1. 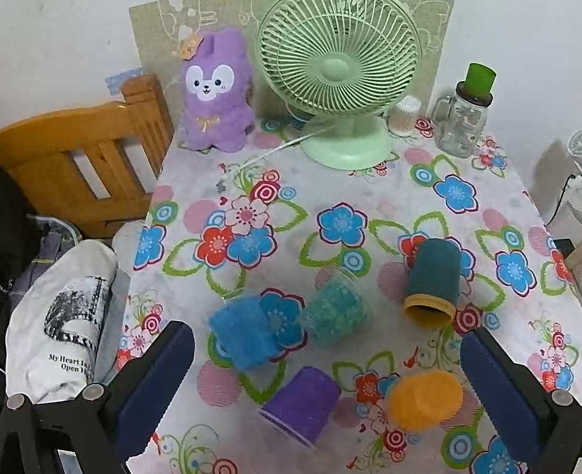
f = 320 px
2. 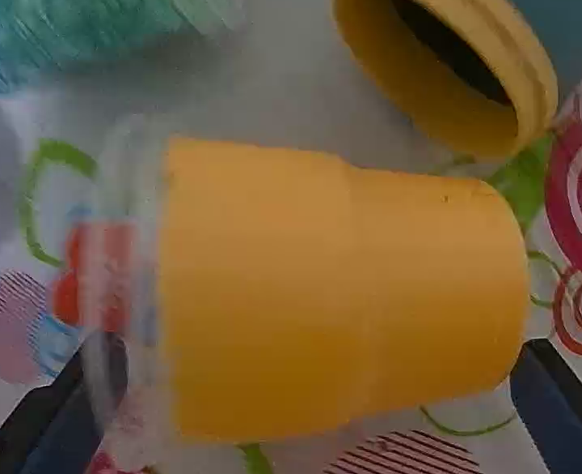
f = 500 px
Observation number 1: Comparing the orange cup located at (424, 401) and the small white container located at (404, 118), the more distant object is the small white container.
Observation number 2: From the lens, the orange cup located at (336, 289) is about 8.1 centimetres away.
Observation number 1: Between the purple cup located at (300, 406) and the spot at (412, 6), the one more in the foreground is the purple cup located at (300, 406).
